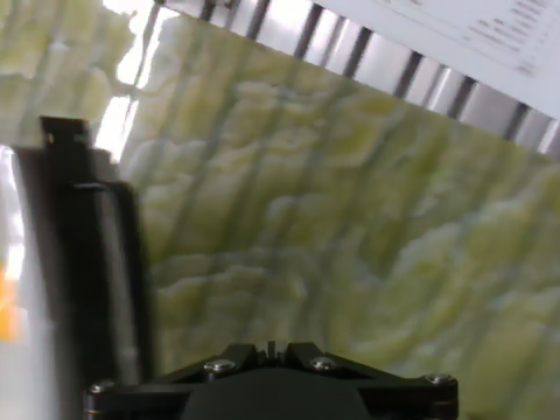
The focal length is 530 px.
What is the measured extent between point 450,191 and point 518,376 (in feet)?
0.454

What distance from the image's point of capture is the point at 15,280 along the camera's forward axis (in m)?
0.241

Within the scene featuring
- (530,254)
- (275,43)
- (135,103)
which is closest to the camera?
(530,254)

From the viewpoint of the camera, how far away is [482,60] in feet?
1.173

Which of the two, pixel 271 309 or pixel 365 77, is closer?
pixel 365 77

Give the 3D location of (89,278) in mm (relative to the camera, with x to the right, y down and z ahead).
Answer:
(-94, 34, 261)

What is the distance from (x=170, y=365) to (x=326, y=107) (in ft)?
0.795

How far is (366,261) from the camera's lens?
1.278 ft

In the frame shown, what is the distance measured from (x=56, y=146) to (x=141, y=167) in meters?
0.170

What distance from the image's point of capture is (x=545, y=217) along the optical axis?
359 mm

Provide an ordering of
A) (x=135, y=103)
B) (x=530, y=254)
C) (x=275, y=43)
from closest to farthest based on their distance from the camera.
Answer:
(x=530, y=254) < (x=275, y=43) < (x=135, y=103)

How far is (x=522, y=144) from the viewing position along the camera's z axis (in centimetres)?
35.8

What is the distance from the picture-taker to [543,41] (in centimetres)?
34.8

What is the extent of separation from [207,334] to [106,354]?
164mm

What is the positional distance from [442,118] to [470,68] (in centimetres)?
3.8

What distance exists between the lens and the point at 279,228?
402mm

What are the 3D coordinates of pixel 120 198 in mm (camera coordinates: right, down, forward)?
(-77, -5, 256)

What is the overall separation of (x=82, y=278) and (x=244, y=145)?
0.180 metres

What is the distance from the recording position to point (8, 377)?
13.45 inches

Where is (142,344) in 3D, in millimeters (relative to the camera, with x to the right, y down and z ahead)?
(-68, 67, 262)

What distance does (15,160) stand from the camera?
0.773 ft

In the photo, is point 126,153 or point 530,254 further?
point 126,153

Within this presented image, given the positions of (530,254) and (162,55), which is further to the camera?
(162,55)
